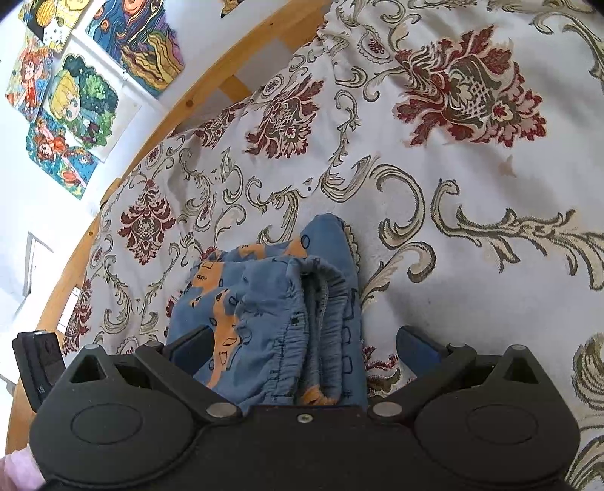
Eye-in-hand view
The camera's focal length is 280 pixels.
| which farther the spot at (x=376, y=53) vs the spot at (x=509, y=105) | the spot at (x=376, y=53) |
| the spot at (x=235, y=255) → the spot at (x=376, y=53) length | 32.6 cm |
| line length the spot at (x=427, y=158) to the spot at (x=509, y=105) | 8.6 cm |
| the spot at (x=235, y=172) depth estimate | 42.8 cm |
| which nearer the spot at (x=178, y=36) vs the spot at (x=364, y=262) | the spot at (x=364, y=262) |
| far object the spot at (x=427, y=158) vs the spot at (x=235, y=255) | the spot at (x=235, y=255) |
